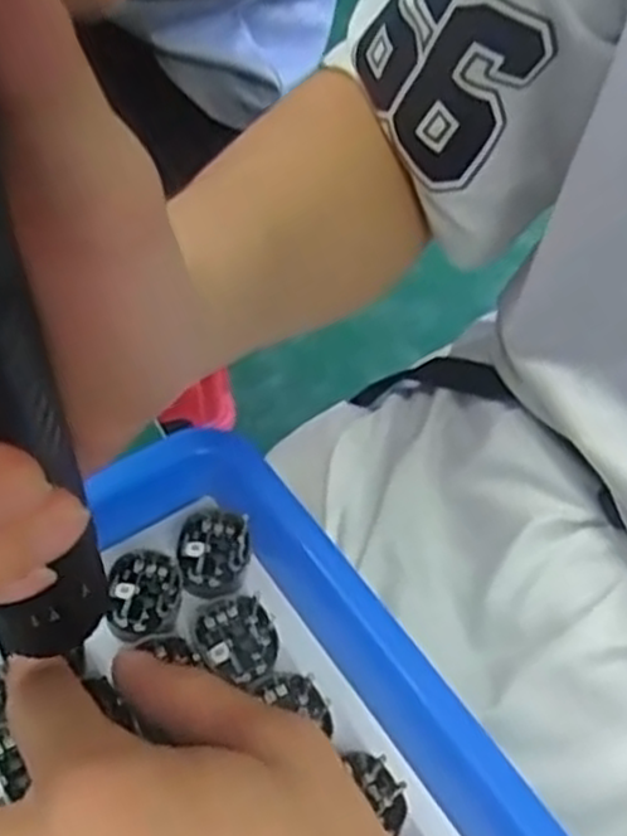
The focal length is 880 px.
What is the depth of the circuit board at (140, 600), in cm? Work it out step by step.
Endpoints: (139, 549), (139, 640)
True size: about 2.9 cm
Size in pixels = 640 - 549 = 91 px
Distance = focal length * true size / size in pixels = 880 * 2.9 / 91 = 28.0 cm
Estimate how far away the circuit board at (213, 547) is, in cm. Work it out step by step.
Endpoints: (210, 507), (210, 599)
True size: about 3.0 cm
Size in pixels = 599 - 507 = 92 px
Distance = focal length * true size / size in pixels = 880 * 3.0 / 92 = 28.7 cm
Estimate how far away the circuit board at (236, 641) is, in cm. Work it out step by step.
Endpoints: (240, 594), (240, 687)
True size: about 2.9 cm
Size in pixels = 687 - 594 = 93 px
Distance = focal length * true size / size in pixels = 880 * 2.9 / 93 = 27.4 cm
